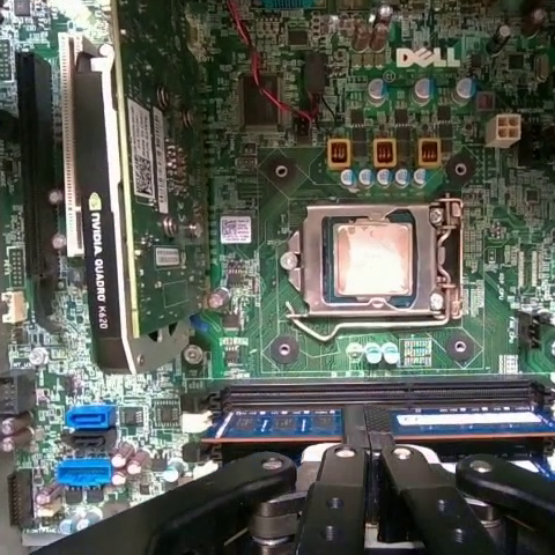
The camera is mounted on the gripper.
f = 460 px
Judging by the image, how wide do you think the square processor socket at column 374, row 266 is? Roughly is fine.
about 31 mm
